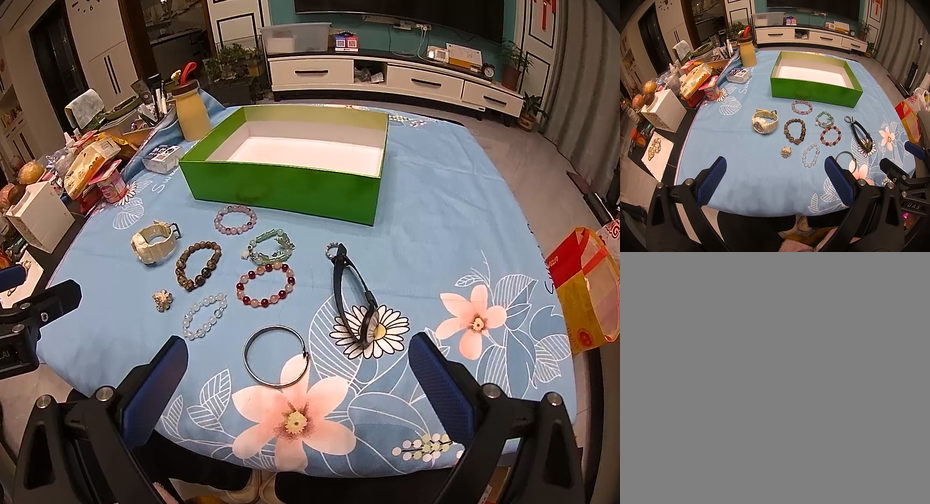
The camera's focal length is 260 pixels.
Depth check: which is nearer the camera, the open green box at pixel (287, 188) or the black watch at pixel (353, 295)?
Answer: The black watch
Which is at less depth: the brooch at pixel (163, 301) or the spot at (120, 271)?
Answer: The brooch at pixel (163, 301)
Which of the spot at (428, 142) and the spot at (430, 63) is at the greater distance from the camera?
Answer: The spot at (430, 63)
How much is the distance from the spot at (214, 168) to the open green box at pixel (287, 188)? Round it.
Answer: 0.10m
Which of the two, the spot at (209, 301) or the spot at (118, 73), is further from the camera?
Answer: The spot at (118, 73)
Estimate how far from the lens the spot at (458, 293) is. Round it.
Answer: 0.26m
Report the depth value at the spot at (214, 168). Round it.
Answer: 0.32m
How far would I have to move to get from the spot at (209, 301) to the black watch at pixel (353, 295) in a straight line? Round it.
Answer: 0.15m
